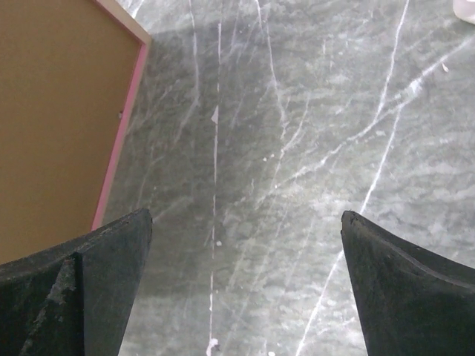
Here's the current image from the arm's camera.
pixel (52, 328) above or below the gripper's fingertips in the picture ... Below
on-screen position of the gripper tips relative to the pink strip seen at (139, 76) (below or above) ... Below
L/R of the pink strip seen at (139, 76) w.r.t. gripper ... Left
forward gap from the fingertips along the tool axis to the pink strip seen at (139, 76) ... 32.2 centimetres
